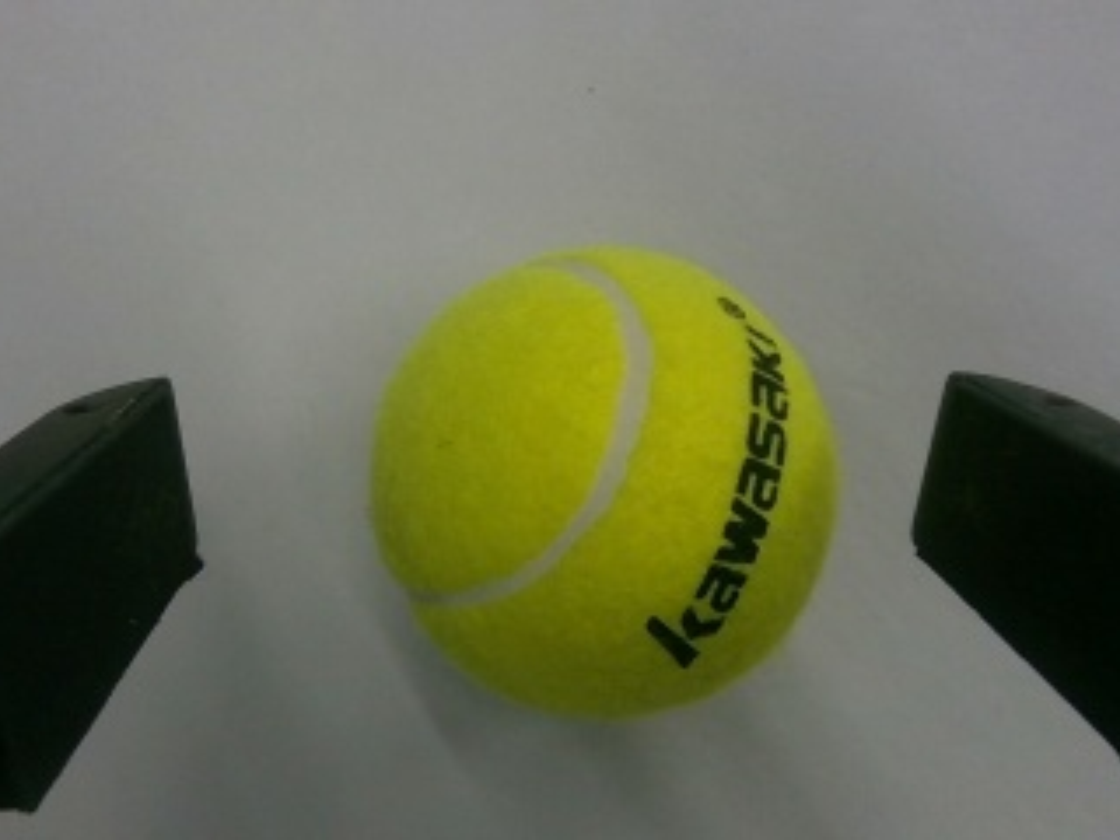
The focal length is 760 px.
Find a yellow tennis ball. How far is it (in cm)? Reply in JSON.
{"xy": [607, 453], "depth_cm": 8.3}
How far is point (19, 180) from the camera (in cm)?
15.2
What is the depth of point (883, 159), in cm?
15.8
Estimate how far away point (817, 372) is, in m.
0.150
